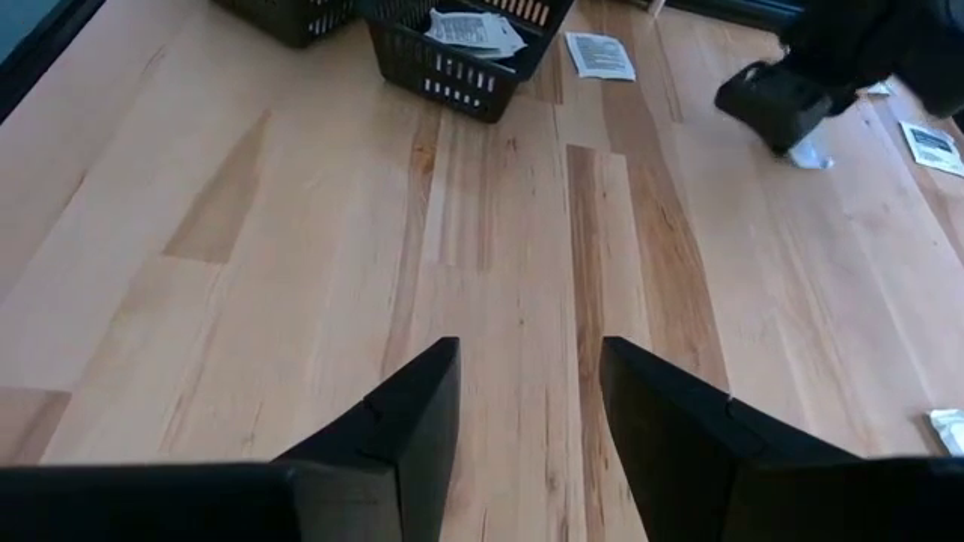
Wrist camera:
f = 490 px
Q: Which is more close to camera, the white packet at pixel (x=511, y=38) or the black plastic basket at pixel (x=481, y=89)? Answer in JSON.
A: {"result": "black plastic basket"}
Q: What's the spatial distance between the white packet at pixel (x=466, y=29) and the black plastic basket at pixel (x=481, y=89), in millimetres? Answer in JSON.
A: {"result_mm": 96}
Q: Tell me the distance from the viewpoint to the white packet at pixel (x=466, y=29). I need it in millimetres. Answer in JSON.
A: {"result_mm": 372}
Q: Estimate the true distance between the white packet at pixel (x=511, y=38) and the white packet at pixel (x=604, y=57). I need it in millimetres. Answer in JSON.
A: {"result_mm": 82}
